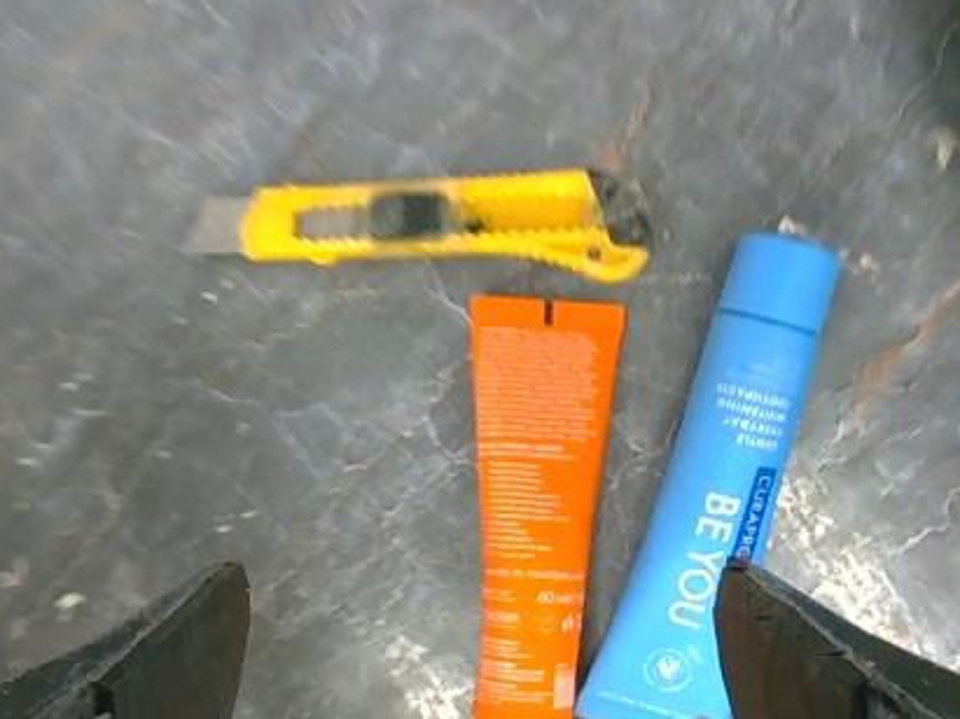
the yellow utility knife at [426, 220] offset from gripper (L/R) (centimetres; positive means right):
-1.7
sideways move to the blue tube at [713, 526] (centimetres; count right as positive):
6.4
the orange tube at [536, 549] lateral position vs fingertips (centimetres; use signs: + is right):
1.5
